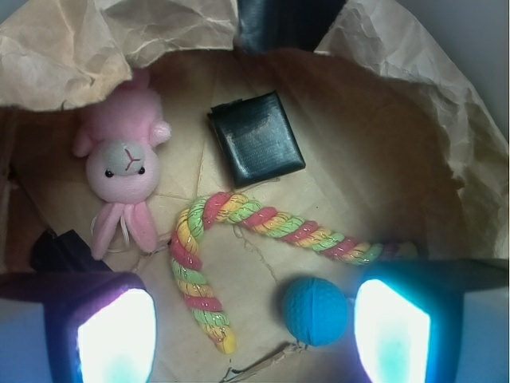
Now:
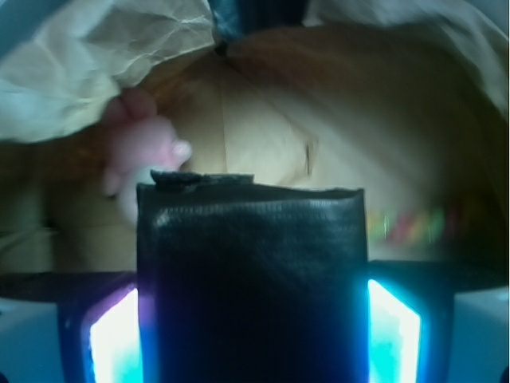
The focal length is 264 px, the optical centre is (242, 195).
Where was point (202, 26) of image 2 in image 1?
[225, 30]
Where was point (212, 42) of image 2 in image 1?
[230, 47]
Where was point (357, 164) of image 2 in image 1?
[322, 179]
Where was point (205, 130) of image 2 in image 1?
[191, 109]
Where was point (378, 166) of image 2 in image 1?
[340, 185]
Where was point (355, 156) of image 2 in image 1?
[322, 171]
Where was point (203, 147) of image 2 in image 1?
[184, 127]
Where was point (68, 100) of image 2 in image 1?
[74, 70]
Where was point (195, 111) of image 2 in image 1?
[185, 87]
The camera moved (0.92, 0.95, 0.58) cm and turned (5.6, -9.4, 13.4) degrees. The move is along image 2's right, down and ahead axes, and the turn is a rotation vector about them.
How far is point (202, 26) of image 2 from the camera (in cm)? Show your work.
Match in image 1: (225, 30)
Lens distortion: too large to triangulate
Depth by eye ~ 7.6 cm
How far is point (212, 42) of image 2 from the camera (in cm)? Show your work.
Match in image 1: (230, 47)
Lens distortion: small
Without the rotation = (230, 47) rotated by (-5.6, 9.4, -13.4) degrees = (243, 81)
Shift in y = 81 - 42 = 39 px
Pixels from centre = 81 - 195 = -114 px
Depth = (focal length * move down - pixels from centre * move ahead) / shift = (264 * 0.95 - (-114) * 0.58) / 39 = (250.8 - (-66.12)) / 39 = 316.92 / 39 = 8.1 cm
